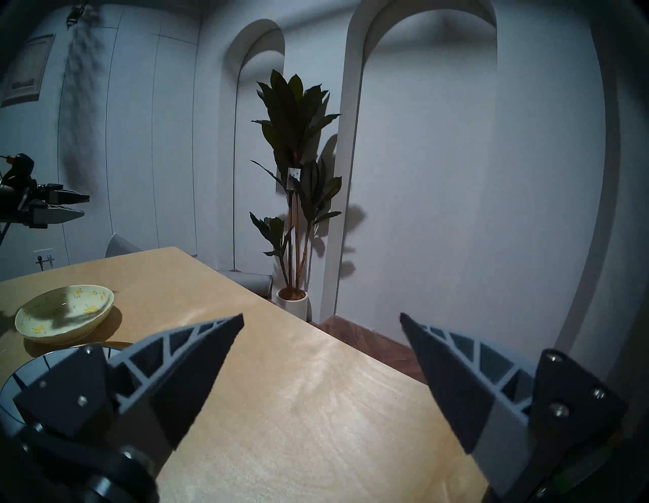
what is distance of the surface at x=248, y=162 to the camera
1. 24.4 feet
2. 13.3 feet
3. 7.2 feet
3

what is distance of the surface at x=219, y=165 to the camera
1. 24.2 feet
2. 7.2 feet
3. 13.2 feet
2

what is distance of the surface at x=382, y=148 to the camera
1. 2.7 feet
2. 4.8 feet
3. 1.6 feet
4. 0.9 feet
2

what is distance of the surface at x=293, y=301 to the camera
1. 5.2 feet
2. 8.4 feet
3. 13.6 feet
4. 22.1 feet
1

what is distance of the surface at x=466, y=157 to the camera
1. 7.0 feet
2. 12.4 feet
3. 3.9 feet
3

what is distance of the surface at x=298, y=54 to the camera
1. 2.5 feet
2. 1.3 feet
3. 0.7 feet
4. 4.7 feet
4

